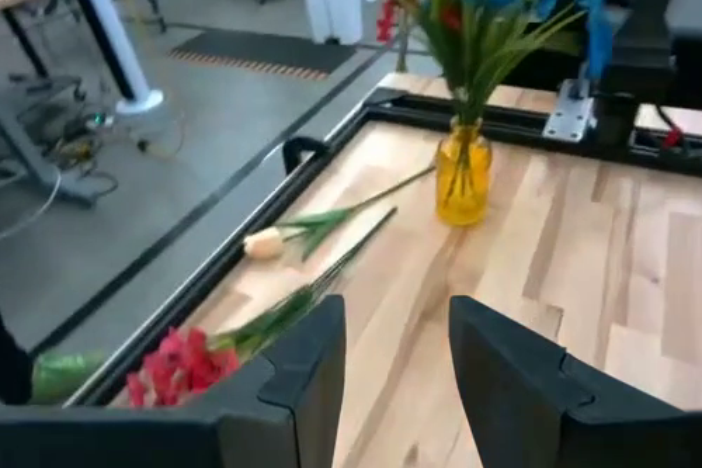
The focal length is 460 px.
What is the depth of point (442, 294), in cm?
48.5
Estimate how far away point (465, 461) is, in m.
0.361
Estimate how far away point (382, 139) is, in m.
0.718
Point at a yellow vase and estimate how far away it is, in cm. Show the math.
Position in the image: (464, 151)
Edge pixels: (437, 174), (489, 174)
Span in the image = 489 − 437 = 52 px
Actual span ≈ 5.9 cm
Distance = focal length × actual span ÷ span in the image = 460 × 5.9 ÷ 52 = 52.2 cm
